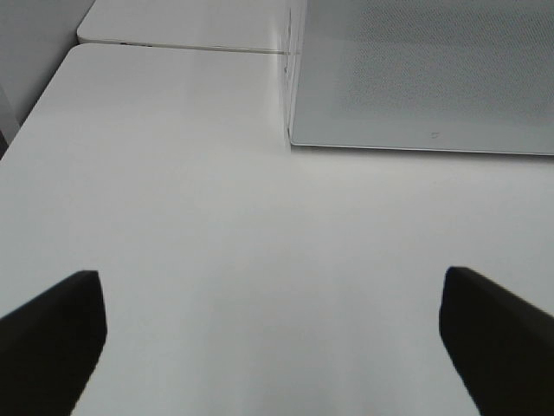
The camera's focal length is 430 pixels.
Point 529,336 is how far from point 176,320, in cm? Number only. 32.9
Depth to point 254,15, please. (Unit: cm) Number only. 75.9
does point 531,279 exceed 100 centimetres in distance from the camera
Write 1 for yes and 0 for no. 0
